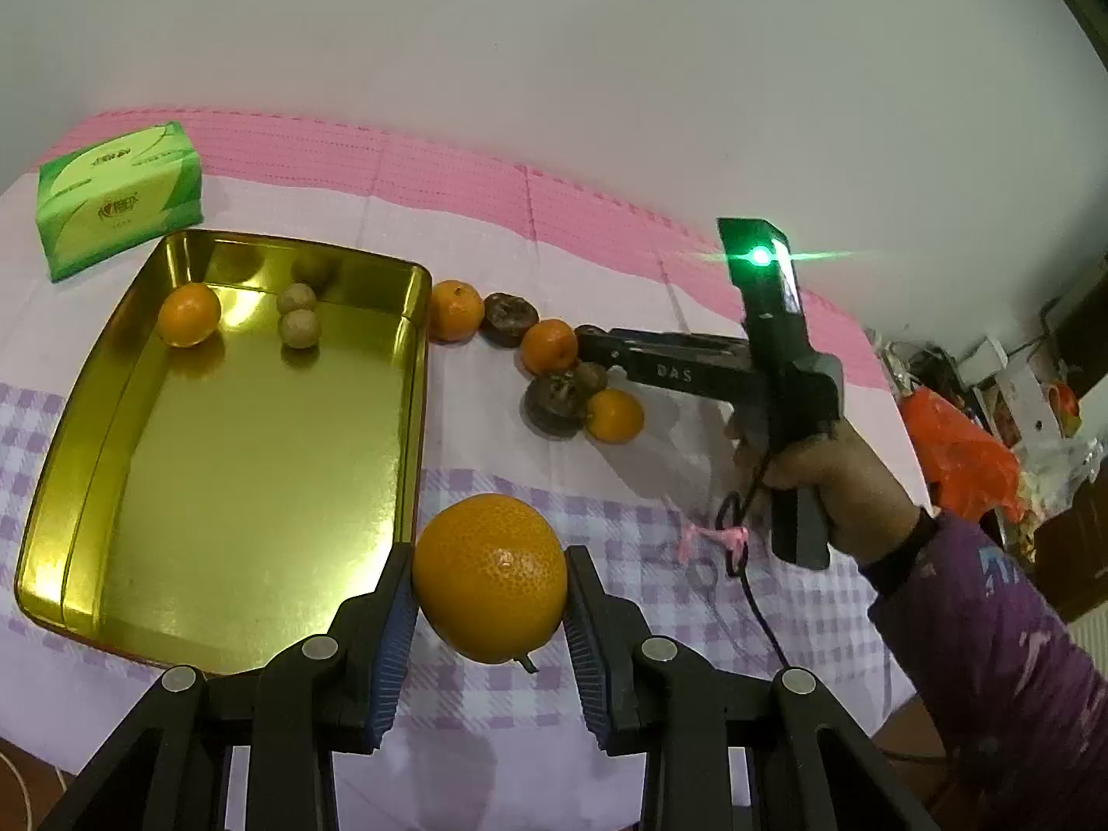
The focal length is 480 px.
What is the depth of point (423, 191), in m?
0.399
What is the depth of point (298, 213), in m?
0.335
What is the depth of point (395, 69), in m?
0.384
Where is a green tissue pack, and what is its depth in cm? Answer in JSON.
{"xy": [124, 191], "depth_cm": 22.6}
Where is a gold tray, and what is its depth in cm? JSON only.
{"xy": [227, 487], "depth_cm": 21.9}
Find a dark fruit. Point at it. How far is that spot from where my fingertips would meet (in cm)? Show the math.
Where the fingertips would meet: at (486, 557), depth ≈ 13.1 cm
Dark fruit: at (552, 399), depth ≈ 29.1 cm
Ahead = object depth − fingertip depth = 29.1 − 13.1 = 16.0 cm
Right of the fingertips ≈ 4.0 cm
Down from the fingertips ≈ -5.5 cm
Straight-line distance = √(ahead² + right² + down²) = √(16.0² + 4.0² + (-5.5)²) = 17.4 cm
